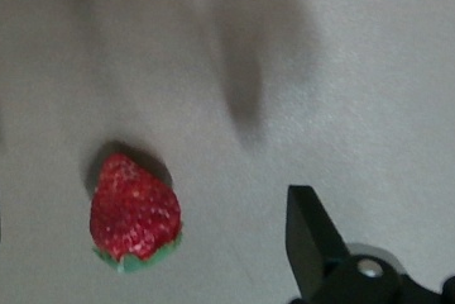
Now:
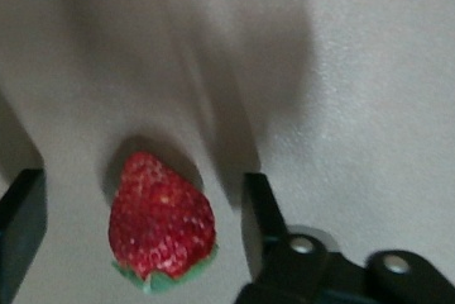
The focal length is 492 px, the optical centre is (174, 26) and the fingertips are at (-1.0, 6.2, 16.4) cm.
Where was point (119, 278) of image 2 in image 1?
[98, 260]
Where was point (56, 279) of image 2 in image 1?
[45, 264]
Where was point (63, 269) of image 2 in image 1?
[51, 255]
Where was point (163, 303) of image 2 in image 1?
[140, 284]
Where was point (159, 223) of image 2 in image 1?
[130, 213]
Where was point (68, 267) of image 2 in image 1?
[56, 254]
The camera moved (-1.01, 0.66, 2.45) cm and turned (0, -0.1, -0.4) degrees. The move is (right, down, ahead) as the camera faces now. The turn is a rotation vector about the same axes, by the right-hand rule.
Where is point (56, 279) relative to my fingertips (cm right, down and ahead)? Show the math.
Same point in image 1: (45, 264)
Lens distortion: small
Without the rotation = (45, 264) rotated by (0, 0.1, 0.4) degrees = (44, 263)
Shift in y = 263 - 279 = -16 px
Pixels from centre = 263 - 26 = 237 px
Depth = (focal length × move down - pixels from centre × move ahead) / shift = (492 × 0.66 - 237 × 2.45) / (-16) = (324.72 - 580.65) / (-16) = -255.93 / (-16) = 16.0 cm
Right of the camera = (x - centre x) × depth / focal length = (56 - 174) × 16.0 / 492 = -3.8 cm
Down from the camera = (y - centre y) × depth / focal length = (279 - 26) × 16.0 / 492 = 8.2 cm
From the fingertips = (right, down, depth) - fingertips = (-3.8, 8.2, 16.0) - (-1.0, 6.2, 16.4) = (-2.8, 2.0, -0.4) cm
Between the fingers? no
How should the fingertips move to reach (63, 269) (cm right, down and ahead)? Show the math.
Same point in image 1: (51, 255)
Lens distortion: small
Without the rotation = (51, 255) rotated by (0, 0.1, 0.4) degrees = (50, 254)
Shift in y = 254 - 269 = -15 px
Pixels from centre = 254 - 26 = 228 px
Depth = (focal length × move down - pixels from centre × move ahead) / shift = (492 × 0.66 - 228 × 2.45) / (-15) = (324.72 - 558.6) / (-15) = -233.88 / (-15) = 15.6 cm
Right of the camera = (x - centre x) × depth / focal length = (63 - 174) × 15.6 / 492 = -3.5 cm
Down from the camera = (y - centre y) × depth / focal length = (269 - 26) × 15.6 / 492 = 7.7 cm
From the fingertips = (right, down, depth) - fingertips = (-3.5, 7.7, 15.6) - (-1.0, 6.2, 16.4) = (-2.5, 1.5, -0.8) cm
Between the fingers? maybe
